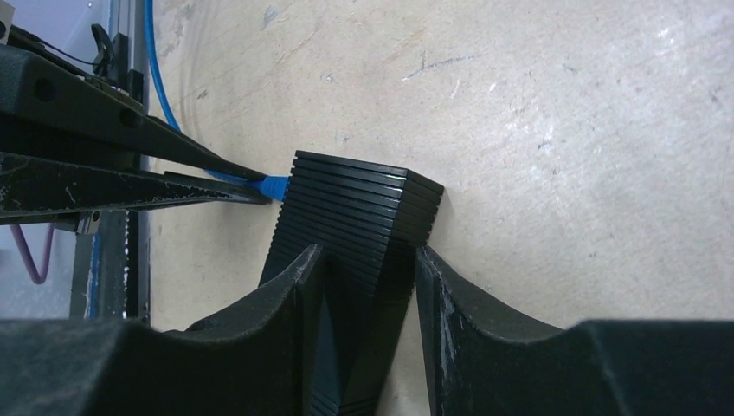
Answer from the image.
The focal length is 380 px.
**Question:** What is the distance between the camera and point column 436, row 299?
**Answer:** ~11.6 cm

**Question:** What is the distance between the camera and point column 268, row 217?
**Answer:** ~22.2 cm

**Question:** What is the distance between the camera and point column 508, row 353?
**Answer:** ~6.5 cm

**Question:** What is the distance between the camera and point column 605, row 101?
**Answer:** ~12.6 cm

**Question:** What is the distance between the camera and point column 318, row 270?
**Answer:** ~13.9 cm

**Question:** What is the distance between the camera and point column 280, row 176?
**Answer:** ~22.0 cm

